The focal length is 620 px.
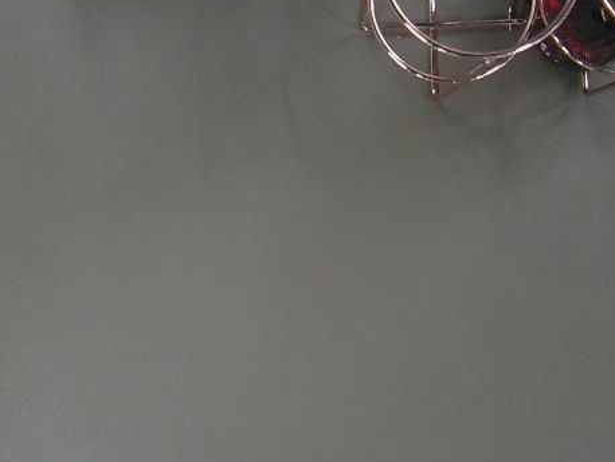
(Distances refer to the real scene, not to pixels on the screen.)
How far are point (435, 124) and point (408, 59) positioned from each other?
41 millimetres

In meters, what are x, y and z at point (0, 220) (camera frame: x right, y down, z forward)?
(-0.182, -0.006, 0.372)

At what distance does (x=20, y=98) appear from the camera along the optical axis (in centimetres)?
36.6

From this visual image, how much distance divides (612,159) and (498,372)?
0.142 metres

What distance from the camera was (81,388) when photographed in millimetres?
380

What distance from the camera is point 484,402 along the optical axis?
0.375 m

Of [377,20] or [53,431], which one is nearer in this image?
[377,20]

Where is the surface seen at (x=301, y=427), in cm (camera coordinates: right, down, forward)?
(-0.4, 11.7, 37.9)

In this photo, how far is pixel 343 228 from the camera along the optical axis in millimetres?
368

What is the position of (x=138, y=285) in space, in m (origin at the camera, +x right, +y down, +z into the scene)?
(-0.100, 0.032, 0.374)

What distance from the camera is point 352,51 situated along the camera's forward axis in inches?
14.17

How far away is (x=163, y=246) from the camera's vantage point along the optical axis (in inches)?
14.62

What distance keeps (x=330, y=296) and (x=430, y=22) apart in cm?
17.0

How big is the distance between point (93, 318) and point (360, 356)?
0.161 metres

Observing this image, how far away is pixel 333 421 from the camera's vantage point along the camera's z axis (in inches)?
14.88

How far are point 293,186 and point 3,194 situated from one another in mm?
172

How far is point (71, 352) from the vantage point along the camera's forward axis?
378 millimetres

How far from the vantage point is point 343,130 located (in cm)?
36.4

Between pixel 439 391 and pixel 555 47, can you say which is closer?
pixel 555 47

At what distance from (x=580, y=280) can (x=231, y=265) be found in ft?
0.675
